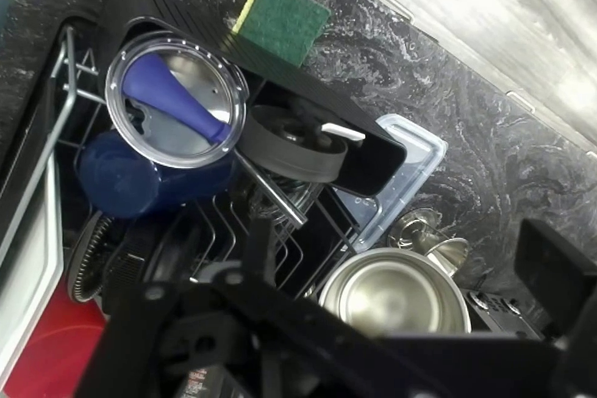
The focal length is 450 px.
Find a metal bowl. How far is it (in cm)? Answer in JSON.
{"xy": [390, 293], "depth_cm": 33.6}
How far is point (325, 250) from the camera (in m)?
0.479
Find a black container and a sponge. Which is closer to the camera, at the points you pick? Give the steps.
Black container: pixel (143, 11), depth ≈ 27.1 cm
Sponge: pixel (282, 20), depth ≈ 44.8 cm
Depths: 27.1 < 44.8
Answer: black container
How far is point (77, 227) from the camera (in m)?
0.342
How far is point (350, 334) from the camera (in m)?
0.088
